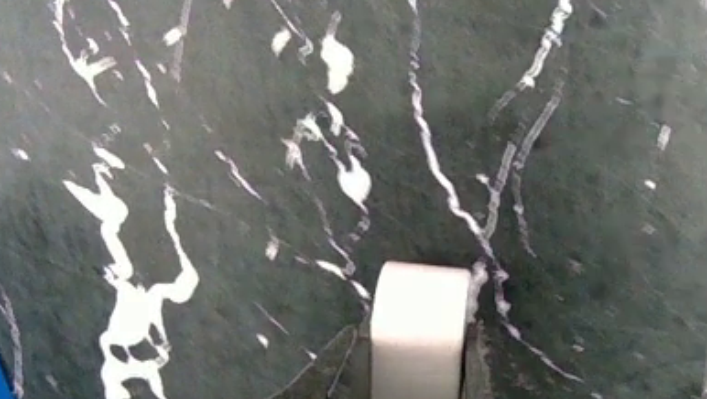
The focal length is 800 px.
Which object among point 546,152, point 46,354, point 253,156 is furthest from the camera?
point 46,354

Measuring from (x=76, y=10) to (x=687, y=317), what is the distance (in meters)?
0.127

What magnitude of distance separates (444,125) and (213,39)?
1.79 inches

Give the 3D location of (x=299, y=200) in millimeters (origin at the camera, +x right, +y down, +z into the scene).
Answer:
(-10, 0, 156)

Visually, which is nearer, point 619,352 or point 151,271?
point 619,352

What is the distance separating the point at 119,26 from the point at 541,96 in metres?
0.080

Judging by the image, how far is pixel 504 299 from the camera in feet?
0.485

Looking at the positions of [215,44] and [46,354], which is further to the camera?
[46,354]

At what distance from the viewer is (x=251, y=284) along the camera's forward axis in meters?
0.167

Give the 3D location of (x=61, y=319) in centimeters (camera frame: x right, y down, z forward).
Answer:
(-6.5, 2.7, 18.8)

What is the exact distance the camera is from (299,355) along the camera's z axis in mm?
169

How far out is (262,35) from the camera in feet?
0.485

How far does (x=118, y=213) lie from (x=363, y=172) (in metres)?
0.056

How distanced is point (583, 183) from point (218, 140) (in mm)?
70

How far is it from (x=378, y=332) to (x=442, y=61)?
48 mm

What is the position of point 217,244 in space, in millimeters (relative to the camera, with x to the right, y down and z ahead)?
(-27, 9, 166)

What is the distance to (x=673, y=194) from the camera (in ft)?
0.428

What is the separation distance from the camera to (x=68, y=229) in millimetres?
178

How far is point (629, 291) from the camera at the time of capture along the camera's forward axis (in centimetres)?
13.9

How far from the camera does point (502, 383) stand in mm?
109

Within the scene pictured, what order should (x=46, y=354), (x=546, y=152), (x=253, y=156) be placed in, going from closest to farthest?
(x=546, y=152) < (x=253, y=156) < (x=46, y=354)

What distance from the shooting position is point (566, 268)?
0.141 meters

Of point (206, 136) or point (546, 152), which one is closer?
point (546, 152)
